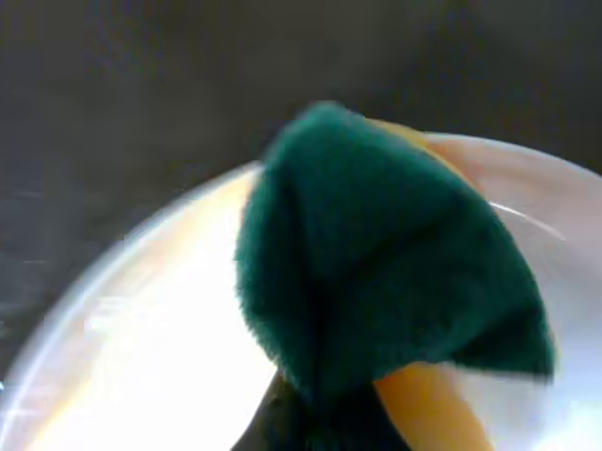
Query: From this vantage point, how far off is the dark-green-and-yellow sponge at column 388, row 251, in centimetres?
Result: 9.9cm
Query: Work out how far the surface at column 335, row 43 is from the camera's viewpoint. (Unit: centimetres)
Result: 10.3cm
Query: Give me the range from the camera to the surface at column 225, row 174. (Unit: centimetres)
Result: 10.4cm
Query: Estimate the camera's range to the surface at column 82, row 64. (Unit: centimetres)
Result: 10.0cm
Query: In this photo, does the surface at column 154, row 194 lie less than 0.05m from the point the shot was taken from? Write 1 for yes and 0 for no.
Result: 0
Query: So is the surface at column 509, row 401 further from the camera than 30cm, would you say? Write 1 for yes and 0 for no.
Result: 0
